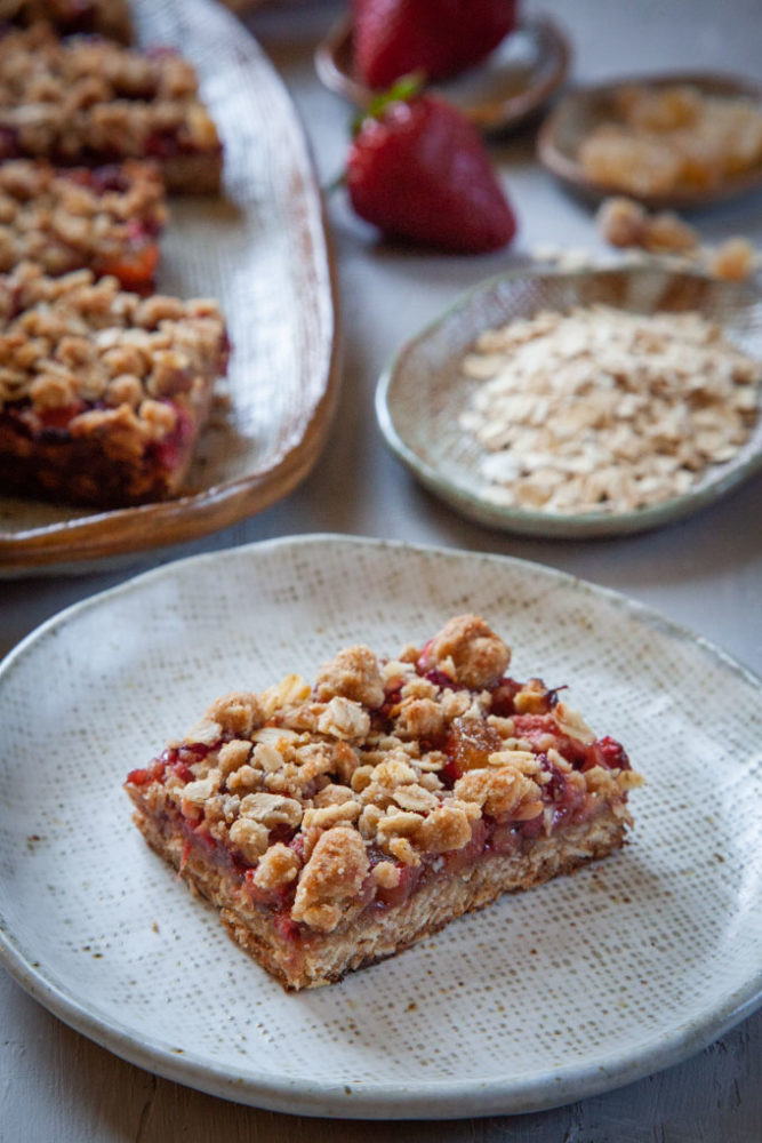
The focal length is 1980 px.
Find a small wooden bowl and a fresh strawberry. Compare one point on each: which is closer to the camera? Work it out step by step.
Small wooden bowl: pixel (480, 85), depth: about 62.6 cm
Fresh strawberry: pixel (427, 177), depth: about 54.0 cm
Compare the depths: 54.0 < 62.6
Closer: fresh strawberry
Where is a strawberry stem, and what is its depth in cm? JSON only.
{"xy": [391, 97], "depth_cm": 54.0}
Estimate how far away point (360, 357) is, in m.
0.521
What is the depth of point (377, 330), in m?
0.531
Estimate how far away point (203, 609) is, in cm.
42.6
